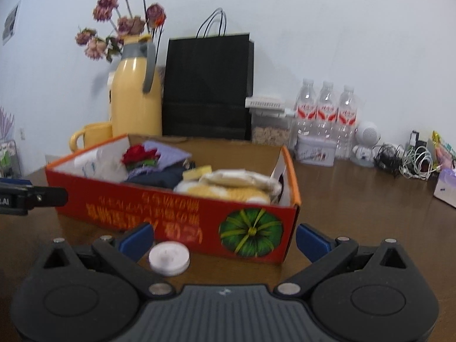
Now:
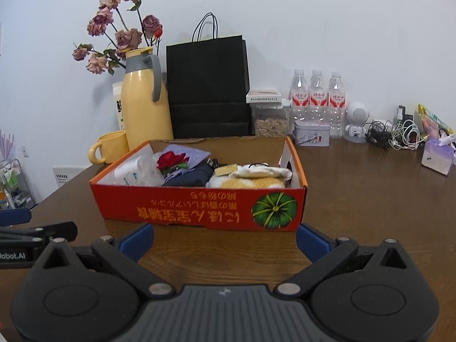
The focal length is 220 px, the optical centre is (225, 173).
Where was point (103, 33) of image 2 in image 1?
[108, 19]
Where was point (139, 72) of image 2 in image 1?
[134, 61]
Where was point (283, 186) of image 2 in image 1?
[267, 202]
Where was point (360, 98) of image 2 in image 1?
[372, 118]
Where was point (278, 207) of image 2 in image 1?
[257, 229]
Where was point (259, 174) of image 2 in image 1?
[236, 181]
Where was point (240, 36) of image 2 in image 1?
[247, 35]
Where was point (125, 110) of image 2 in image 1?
[114, 100]
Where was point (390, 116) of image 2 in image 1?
[402, 141]
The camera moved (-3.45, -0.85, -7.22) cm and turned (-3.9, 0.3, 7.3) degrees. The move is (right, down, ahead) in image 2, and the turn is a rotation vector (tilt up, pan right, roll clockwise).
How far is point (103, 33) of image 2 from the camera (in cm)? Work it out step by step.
Match in image 1: (108, 19)
Lens distortion: too large to triangulate
Depth by eye ≈ 53.9 cm
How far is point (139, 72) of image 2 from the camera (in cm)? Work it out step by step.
Match in image 1: (134, 61)
Lens distortion: too large to triangulate
Depth by eye ≈ 50.9 cm
